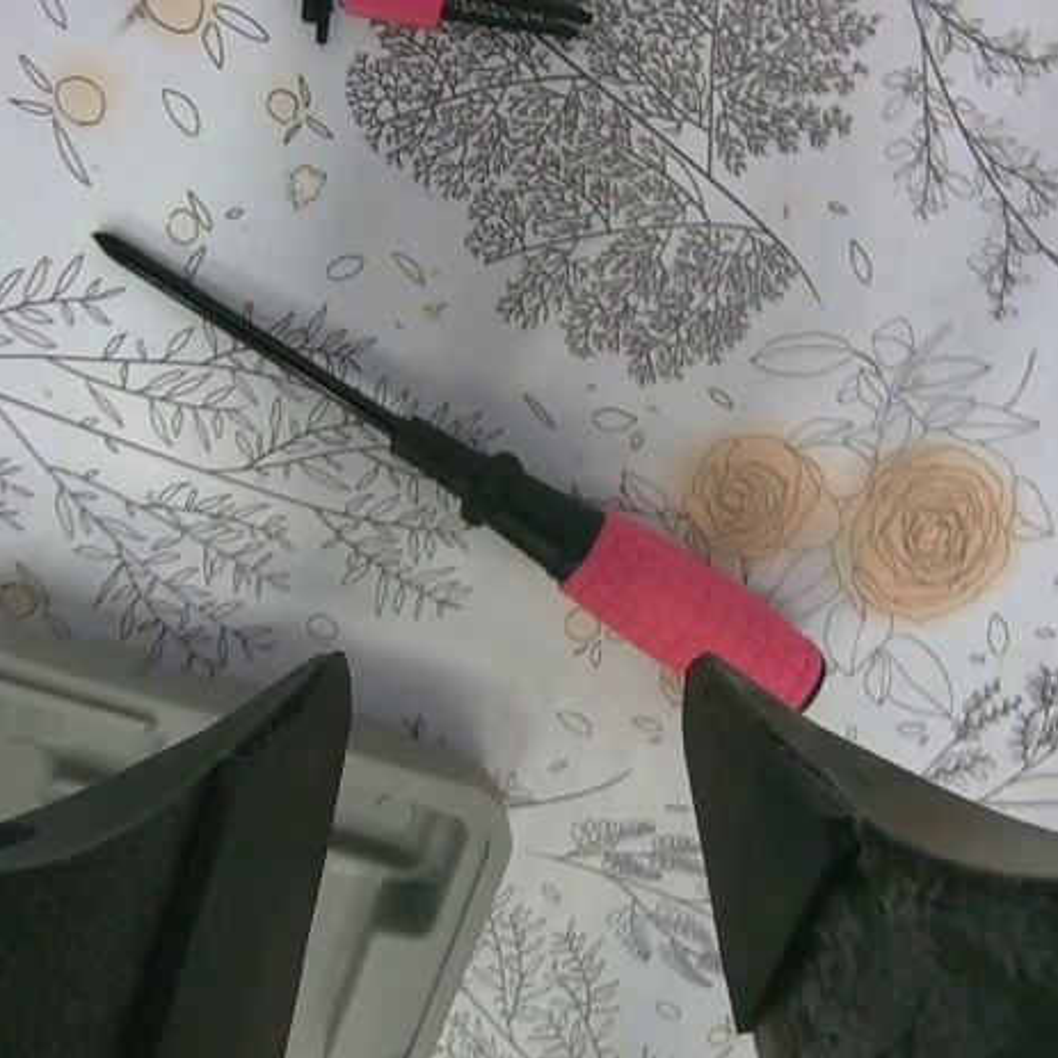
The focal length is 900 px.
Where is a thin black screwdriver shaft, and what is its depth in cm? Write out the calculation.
Pixel: (115, 250)
Opposite edges: (94, 234), (398, 429)
Size in the image = sqrt((398 - 94)^2 + (429 - 234)^2) = 361 px
Actual size: about 6.5 cm
Distance from the camera = focal length * actual size / size in the image = 900 * 6.5 / 361 = 16.2 cm
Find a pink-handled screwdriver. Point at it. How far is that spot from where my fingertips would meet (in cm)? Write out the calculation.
Where the fingertips would meet: at (513, 670), depth: about 14.9 cm
Pink-handled screwdriver: at (638, 581), depth: about 17.1 cm
Ahead = object depth - fingertip depth = 17.1 - 14.9 = 2.2 cm
Right of the fingertips: about 2.4 cm
Down from the fingertips: about -1.4 cm
Straight-line distance = sqrt(ahead^2 + right^2 + down^2) = sqrt(2.2^2 + 2.4^2 + (-1.4)^2) = 3.5 cm
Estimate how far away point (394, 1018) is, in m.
0.194
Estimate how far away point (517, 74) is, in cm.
16.1
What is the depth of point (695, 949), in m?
0.219
